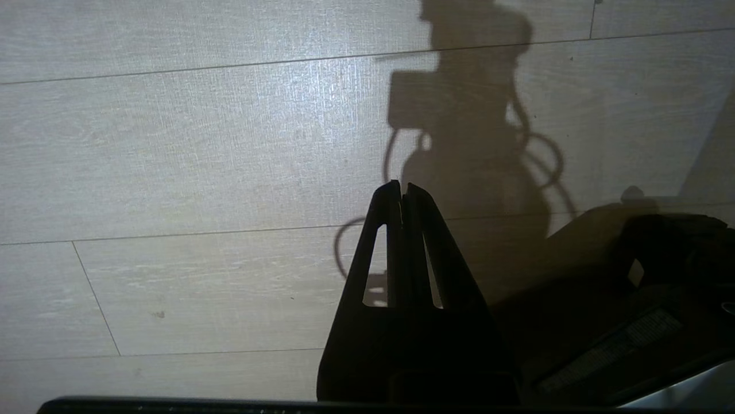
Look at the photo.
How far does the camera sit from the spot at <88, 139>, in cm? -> 43.7 cm
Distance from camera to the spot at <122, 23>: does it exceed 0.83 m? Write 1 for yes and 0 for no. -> 0
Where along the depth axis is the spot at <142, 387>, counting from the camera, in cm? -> 59.1 cm
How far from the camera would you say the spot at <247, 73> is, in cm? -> 40.5 cm
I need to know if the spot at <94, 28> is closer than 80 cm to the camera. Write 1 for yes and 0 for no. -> 1
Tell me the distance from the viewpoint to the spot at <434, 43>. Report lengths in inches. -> 15.4 in
